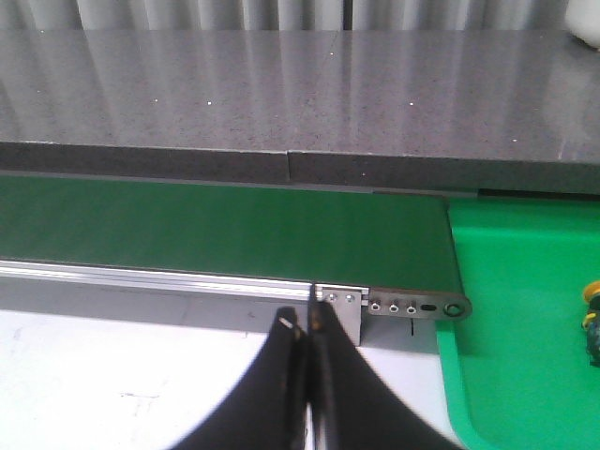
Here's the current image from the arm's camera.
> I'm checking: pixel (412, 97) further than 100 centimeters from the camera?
nope
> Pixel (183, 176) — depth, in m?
0.581 meters
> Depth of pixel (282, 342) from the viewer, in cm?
9.2 centimeters
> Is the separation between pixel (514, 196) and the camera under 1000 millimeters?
yep
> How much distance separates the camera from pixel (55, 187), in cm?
53.6 centimeters
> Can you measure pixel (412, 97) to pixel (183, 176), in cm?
34.8 centimeters
